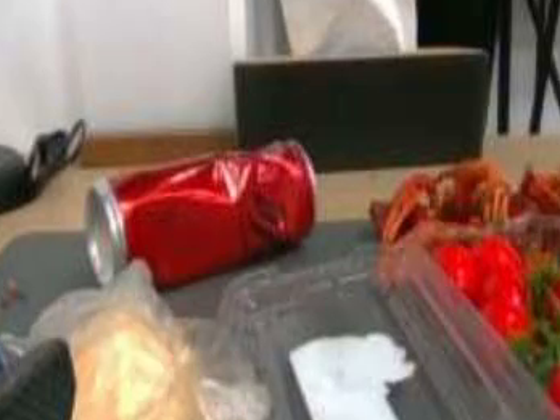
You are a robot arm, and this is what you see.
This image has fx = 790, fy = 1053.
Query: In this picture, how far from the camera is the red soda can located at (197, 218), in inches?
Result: About 19.1in
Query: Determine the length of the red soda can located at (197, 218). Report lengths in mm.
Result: About 148mm
